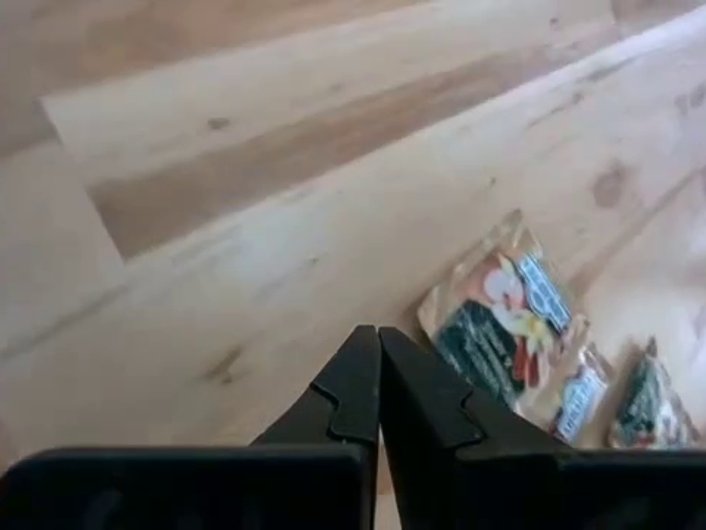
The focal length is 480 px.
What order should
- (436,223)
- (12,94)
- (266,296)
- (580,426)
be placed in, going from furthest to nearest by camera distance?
1. (580,426)
2. (436,223)
3. (266,296)
4. (12,94)

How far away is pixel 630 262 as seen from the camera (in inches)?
9.96

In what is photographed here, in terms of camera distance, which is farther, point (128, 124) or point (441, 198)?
point (441, 198)

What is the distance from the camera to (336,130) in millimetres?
161

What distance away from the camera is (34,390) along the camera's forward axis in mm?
110

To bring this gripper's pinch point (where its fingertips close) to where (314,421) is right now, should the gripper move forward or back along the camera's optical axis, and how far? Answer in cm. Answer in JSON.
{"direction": "back", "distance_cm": 4.6}

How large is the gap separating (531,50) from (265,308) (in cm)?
17.3

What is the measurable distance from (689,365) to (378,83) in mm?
249

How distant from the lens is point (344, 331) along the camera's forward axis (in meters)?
0.157

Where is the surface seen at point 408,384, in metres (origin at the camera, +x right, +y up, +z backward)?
(0.009, -0.019, -0.076)

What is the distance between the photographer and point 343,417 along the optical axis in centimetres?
6.4

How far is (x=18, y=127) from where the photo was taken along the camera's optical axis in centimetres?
11.2

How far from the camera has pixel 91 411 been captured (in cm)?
11.6

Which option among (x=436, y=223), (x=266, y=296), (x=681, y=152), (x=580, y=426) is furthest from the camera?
(x=681, y=152)

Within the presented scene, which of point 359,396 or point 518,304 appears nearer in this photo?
point 359,396

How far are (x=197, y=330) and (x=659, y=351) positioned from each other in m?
0.251

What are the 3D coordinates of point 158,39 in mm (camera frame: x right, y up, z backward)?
(-54, 63, -132)

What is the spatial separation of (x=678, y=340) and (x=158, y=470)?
31.6cm

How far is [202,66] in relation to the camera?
13.8 centimetres

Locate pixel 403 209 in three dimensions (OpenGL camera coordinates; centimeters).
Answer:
(1.8, 2.0, -17.4)

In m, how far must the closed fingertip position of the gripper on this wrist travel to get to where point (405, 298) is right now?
0.064

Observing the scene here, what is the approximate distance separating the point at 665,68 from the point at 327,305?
26.9 cm

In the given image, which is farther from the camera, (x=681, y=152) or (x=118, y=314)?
(x=681, y=152)

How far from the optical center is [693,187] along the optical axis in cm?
29.7

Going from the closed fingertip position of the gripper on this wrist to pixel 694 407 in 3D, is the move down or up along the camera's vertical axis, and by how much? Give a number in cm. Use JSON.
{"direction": "down", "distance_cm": 6.3}

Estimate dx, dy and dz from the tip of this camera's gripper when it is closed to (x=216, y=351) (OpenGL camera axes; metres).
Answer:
(-0.046, -0.004, -0.025)

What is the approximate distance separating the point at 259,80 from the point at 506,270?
0.122 metres
